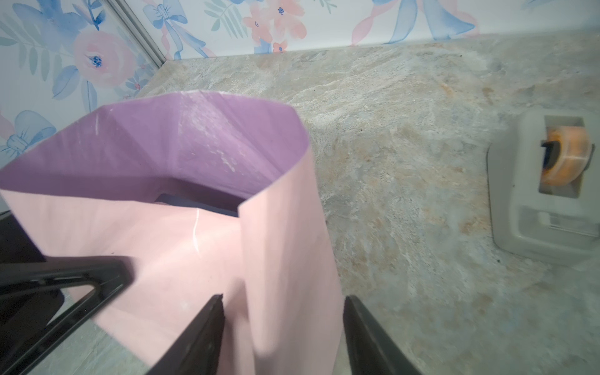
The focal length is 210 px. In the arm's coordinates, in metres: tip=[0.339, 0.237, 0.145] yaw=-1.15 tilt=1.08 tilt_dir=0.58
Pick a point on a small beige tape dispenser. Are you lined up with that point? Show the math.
Small beige tape dispenser: at (522, 155)
Spot straight below the gripper: (321, 323)
Error right in the picture ≈ 0.190 m
Error up in the picture ≈ 0.110 m
Picture right, in the arm's axes = (cos(yaw), sin(yaw)) = (cos(-1.15), sin(-1.15)) = (0.408, -0.913)
Picture up, in the arm's axes = (-sin(yaw), cos(yaw)) = (0.913, 0.408)
Move = error right × picture right + error up × picture up = 0.190 × (0.408, -0.913) + 0.110 × (0.913, 0.408) = (0.178, -0.129) m
Target = tip + move = (0.339, 0.237) + (0.178, -0.129) = (0.517, 0.108) m
Distance to move = √(0.178² + (-0.129)²) = 0.220 m
Lined up (within 0.02 m)? 0.220 ≥ 0.02, so no
